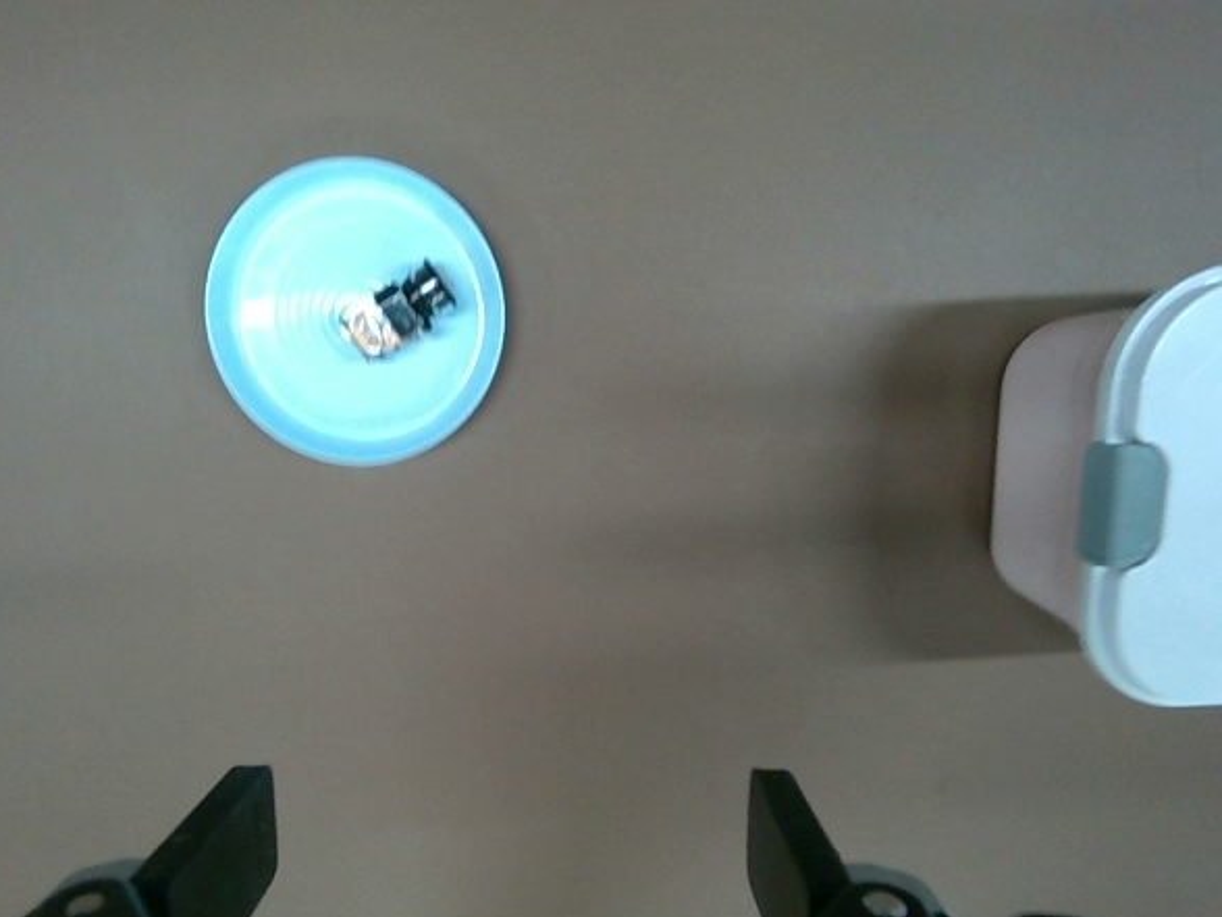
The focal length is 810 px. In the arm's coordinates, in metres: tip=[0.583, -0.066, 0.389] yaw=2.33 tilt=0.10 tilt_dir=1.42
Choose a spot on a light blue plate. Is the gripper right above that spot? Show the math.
Light blue plate: at (333, 229)
Where the gripper would land: (512, 504)
Gap right in the picture ≈ -0.106 m
Gap up in the picture ≈ 0.179 m
Picture right, in the arm's axes = (cos(yaw), sin(yaw)) = (cos(2.33), sin(2.33)) = (-0.688, 0.725)
Picture up, in the arm's axes = (-sin(yaw), cos(yaw)) = (-0.725, -0.688)
Move = gap right * picture right + gap up * picture up = -0.106 * (-0.688, 0.725) + 0.179 * (-0.725, -0.688) = (-0.057, -0.200) m
Target = tip + move = (0.583, -0.066) + (-0.057, -0.200) = (0.526, -0.266) m
Distance to move = sqrt((-0.057)^2 + (-0.200)^2) = 0.208 m
Lined up (within 0.02 m)? 0.208 >= 0.02, so no
